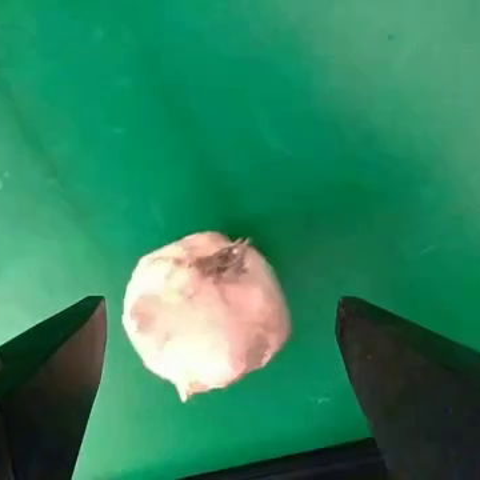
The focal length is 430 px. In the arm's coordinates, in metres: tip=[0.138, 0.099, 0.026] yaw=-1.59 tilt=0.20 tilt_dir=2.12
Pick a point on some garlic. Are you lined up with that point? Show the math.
Garlic: pixel (204, 304)
Where the gripper would land: (227, 319)
Error right in the picture ≈ -0.005 m
Error up in the picture ≈ 0.009 m
Picture right, in the arm's axes = (cos(yaw), sin(yaw)) = (cos(-1.59), sin(-1.59)) = (-0.019, -1.000)
Picture up, in the arm's axes = (-sin(yaw), cos(yaw)) = (1.000, -0.019)
Move = error right · picture right + error up · picture up = -0.005 · (-0.019, -1.000) + 0.009 · (1.000, -0.019) = (0.009, 0.005) m
Target = tip + move = (0.138, 0.099) + (0.009, 0.005) = (0.147, 0.104) m
Distance to move = √(0.009² + 0.005²) = 0.010 m
Lined up (within 0.02 m)? 0.010 < 0.02, so yes
